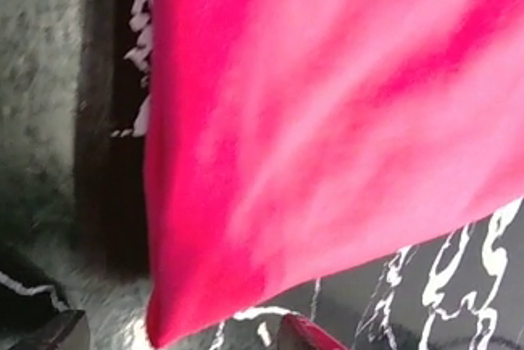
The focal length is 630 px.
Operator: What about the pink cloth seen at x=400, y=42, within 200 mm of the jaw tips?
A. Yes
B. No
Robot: A
